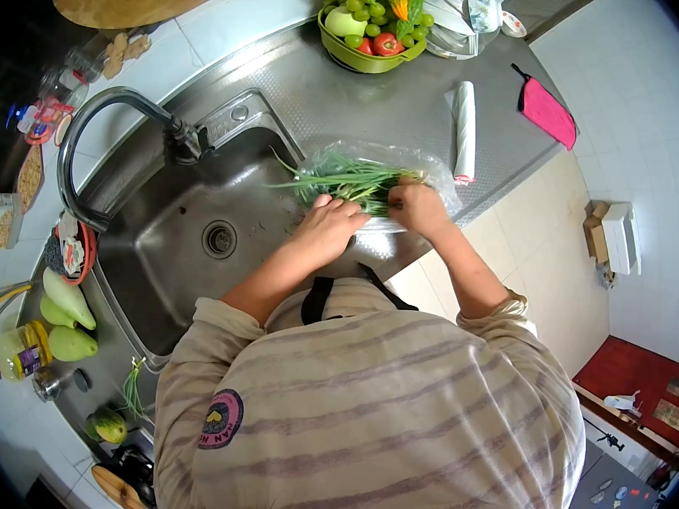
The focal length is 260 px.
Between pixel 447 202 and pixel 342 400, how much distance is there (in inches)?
15.20

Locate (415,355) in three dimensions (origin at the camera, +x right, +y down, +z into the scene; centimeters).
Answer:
(6.7, 9.0, 21.5)

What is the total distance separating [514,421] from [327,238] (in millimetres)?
305

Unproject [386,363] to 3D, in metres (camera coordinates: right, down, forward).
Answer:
(0.040, 0.094, 0.211)

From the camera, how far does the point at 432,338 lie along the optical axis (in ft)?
0.74

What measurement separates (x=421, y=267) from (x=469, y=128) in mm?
946

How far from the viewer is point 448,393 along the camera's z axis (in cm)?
17.8

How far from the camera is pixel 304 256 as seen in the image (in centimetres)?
33.9

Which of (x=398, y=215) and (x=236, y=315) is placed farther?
(x=398, y=215)

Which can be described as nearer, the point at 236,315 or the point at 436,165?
the point at 236,315

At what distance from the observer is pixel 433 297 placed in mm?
1145

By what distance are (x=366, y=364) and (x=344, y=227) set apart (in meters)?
0.21

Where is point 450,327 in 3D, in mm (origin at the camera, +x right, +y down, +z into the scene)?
(111, 74, 240)

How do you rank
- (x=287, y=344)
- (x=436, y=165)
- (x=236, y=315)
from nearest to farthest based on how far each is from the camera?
1. (x=287, y=344)
2. (x=236, y=315)
3. (x=436, y=165)

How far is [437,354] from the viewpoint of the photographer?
0.21 m

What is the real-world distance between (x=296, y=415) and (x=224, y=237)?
0.67 meters

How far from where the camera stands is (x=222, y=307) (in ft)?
0.94

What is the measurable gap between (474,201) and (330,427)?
1.766 feet

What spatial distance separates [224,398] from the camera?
0.19 meters

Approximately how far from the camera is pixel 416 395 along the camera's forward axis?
0.601ft

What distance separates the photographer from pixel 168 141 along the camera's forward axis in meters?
0.39

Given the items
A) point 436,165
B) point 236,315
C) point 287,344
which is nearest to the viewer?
point 287,344
